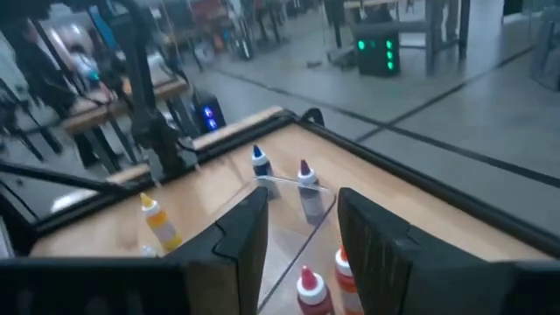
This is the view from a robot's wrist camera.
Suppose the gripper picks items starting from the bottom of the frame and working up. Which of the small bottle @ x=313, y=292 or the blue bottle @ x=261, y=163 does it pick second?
the blue bottle
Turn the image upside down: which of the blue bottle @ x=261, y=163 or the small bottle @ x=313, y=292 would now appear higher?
the small bottle
